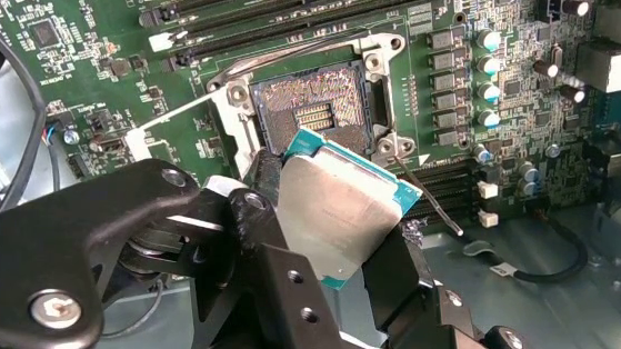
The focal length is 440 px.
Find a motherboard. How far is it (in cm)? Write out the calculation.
Position in the image: (438, 71)
Edges: (44, 97), (607, 97)
Apparent size = 607 - 44 = 563 px
Real size ≈ 29.8 cm
Distance = focal length × real size / apparent size = 440 × 29.8 / 563 = 23.3 cm
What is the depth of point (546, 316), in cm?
21.4
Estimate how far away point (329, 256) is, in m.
0.154
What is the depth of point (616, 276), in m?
0.217
